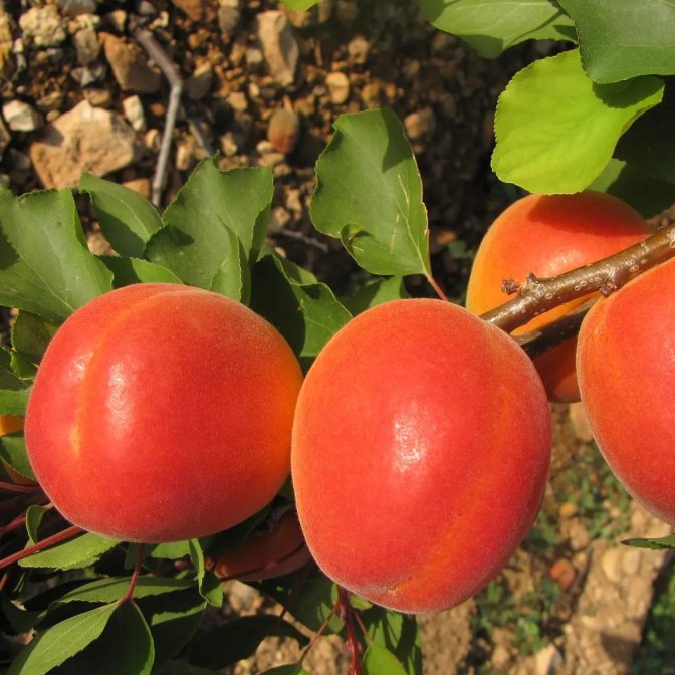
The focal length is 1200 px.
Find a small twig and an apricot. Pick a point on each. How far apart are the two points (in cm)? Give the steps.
Small twig: pixel (170, 109), depth ≈ 49.2 cm
Apricot: pixel (419, 453), depth ≈ 24.3 cm
Difference across the image ≈ 15.9 cm
Depth difference = 49.2 - 24.3 = 24.9 cm
Straight-line distance = √(difference across the image² + depth difference²) = √(15.9² + 24.9²) = 29.5 cm
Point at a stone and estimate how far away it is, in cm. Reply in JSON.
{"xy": [82, 146], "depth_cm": 48.9}
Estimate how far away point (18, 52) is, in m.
0.471
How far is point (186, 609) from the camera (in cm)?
31.2
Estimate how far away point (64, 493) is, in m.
0.257
